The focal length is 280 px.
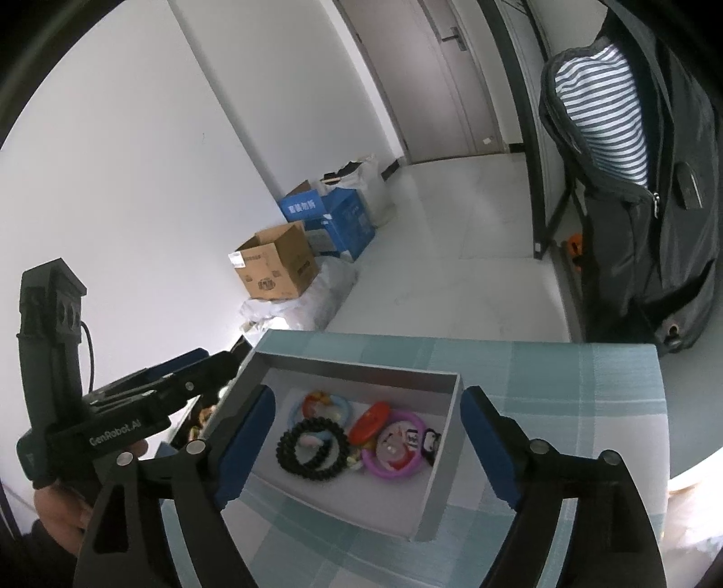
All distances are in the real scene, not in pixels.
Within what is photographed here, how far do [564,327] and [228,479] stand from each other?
0.807 m

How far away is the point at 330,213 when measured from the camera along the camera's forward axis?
1.107m

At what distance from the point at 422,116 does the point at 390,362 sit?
7.431ft

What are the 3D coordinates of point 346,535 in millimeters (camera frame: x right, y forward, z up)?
(-16, 150, -156)

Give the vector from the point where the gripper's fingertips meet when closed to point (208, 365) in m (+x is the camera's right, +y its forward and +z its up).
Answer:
(-0.096, 0.013, 0.006)

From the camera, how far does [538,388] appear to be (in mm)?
177

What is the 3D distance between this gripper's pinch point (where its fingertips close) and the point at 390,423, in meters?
0.084

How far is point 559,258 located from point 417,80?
5.879 ft

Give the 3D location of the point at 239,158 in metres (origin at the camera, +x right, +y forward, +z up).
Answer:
(-0.551, 0.953, 0.656)

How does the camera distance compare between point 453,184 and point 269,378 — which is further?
point 453,184

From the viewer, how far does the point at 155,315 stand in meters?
0.758

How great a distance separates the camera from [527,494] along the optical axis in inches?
2.07

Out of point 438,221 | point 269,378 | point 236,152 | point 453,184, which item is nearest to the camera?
point 269,378

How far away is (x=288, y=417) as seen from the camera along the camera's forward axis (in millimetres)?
232

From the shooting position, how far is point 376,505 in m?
0.159

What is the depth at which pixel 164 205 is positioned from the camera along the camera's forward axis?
0.730 meters

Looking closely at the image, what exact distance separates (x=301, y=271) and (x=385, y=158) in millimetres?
1560

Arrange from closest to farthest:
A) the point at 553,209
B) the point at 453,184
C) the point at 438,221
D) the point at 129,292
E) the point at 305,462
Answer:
the point at 305,462, the point at 129,292, the point at 553,209, the point at 438,221, the point at 453,184

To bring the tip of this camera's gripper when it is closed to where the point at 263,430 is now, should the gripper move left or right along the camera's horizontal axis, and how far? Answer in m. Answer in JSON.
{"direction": "left", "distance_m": 0.042}

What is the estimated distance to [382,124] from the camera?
192.6 centimetres

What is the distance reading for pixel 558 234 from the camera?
2.858 feet

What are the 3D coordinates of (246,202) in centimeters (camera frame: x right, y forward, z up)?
(-51.6, 102.3, 46.3)

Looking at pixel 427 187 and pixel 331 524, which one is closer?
pixel 331 524

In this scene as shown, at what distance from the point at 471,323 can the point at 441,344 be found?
581 millimetres

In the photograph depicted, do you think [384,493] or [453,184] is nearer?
[384,493]

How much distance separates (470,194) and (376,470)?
5.060ft

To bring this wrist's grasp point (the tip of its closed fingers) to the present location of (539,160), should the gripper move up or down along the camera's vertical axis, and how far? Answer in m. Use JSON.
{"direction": "up", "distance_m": 0.473}
